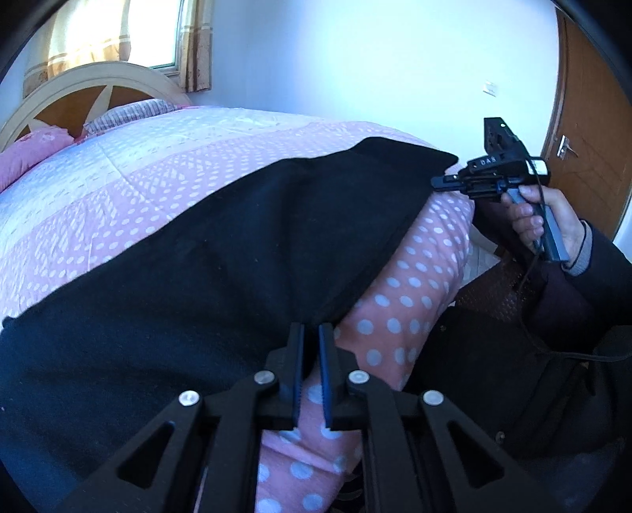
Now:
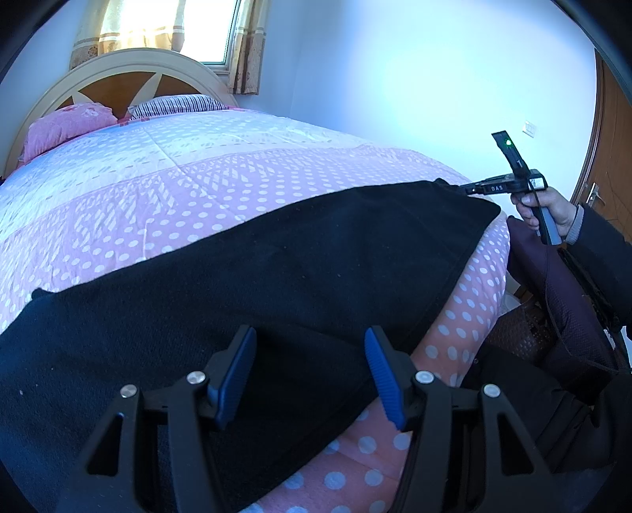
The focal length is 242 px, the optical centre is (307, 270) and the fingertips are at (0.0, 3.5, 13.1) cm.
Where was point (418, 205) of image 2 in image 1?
[355, 169]
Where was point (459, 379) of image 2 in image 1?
[411, 353]
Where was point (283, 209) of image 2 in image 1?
[205, 200]
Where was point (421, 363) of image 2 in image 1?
[352, 341]
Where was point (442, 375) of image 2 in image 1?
[382, 352]
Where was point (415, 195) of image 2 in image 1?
[352, 160]
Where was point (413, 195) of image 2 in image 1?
[349, 161]
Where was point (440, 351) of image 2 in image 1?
[377, 325]
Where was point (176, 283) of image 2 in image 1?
[104, 292]
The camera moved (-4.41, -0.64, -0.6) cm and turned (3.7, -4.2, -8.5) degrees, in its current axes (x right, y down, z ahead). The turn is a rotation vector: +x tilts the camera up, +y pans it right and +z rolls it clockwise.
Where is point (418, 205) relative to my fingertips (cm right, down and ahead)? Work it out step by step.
Same point in image 1: (355, 169)
Lens distortion: too large to triangulate
Estimated depth ≈ 25.5 cm
Right of the camera ≈ 12.9 cm
Down from the camera ≈ -7.7 cm
From the fingertips = (right, down, depth) - fingertips = (12.9, -7.7, 25.5) - (0.0, 3.5, 13.1) = (12.9, -11.2, 12.4) cm
Would the fingertips close on that exact spot? no
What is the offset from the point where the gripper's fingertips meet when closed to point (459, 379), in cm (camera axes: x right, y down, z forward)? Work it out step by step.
Same point in image 1: (411, 353)
Lens distortion: too large to triangulate
Estimated depth ≈ 13.7 cm
Right of the camera ≈ 11.0 cm
Down from the camera ≈ 7.9 cm
From the fingertips = (right, down, depth) - fingertips = (11.0, 7.9, 13.7) - (0.0, 3.5, 13.1) = (11.0, 4.4, 0.6) cm
Would the fingertips close on that exact spot? no
